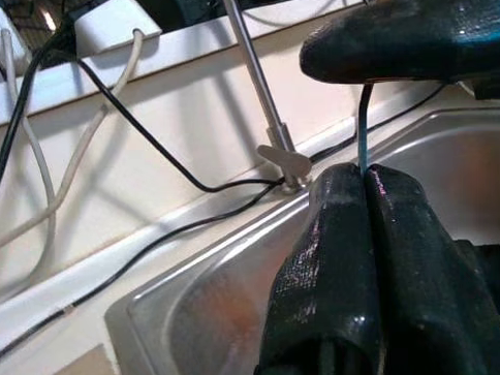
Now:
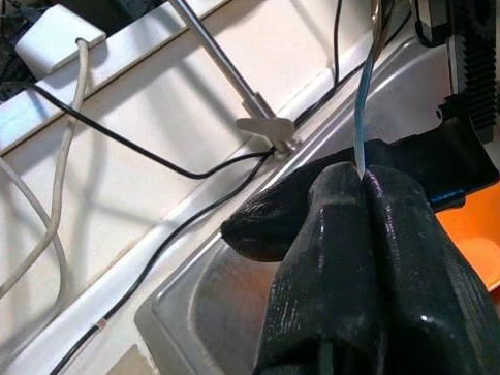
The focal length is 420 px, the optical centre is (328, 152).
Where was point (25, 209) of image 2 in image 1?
[31, 175]
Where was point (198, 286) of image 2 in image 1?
[180, 299]
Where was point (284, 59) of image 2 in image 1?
[315, 97]
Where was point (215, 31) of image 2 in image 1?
[261, 53]
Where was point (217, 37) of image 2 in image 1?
[261, 60]
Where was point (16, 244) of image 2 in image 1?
[9, 207]
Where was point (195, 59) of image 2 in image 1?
[235, 75]
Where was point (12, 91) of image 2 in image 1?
[58, 60]
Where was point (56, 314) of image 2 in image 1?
[24, 288]
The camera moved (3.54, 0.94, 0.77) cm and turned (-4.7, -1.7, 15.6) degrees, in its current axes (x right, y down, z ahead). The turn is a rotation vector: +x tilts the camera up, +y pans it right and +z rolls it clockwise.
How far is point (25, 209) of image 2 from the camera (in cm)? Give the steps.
Same point in image 1: (31, 175)
Lens distortion: small
Without the rotation = (31, 175) rotated by (4.7, 1.7, -15.6) degrees = (64, 216)
Shift in x = 64 - 25 = 39 px
Pixels from centre = 64 - 328 = -264 px
Depth = (focal length · move right - pixels from centre · move ahead) / shift = (420 · 3.54 - (-264) · 0.77) / 39 = (1486.8 - (-203.28)) / 39 = 1690.08 / 39 = 43.3 cm
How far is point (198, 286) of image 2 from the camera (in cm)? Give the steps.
Same point in image 1: (180, 299)
Lens distortion: small
Without the rotation = (180, 299) rotated by (4.7, 1.7, -15.6) degrees = (236, 292)
Shift in x = 236 - 198 = 38 px
Pixels from centre = 236 - 328 = -92 px
Depth = (focal length · move right - pixels from centre · move ahead) / shift = (420 · 3.54 - (-92) · 0.77) / 38 = (1486.8 - (-70.84)) / 38 = 1557.64 / 38 = 41.0 cm
